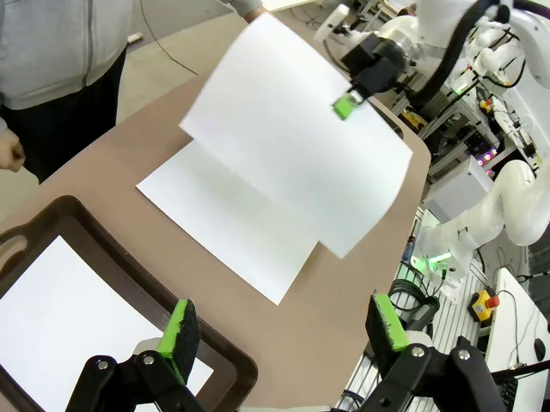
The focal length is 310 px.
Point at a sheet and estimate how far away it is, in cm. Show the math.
Location: (254, 236)
Endpoints: (163, 164), (298, 272)
Apparent size = √((298 - 163)² + (272 - 164)²) = 173 px
Actual size ≈ 29.4 cm
Depth = focal length · actual size / apparent size = 310 · 29.4 / 173 = 52.7 cm
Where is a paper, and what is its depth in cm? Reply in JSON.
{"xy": [64, 318], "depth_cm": 33.4}
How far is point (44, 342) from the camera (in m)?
0.305
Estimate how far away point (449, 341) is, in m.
0.779
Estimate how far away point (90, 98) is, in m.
0.592
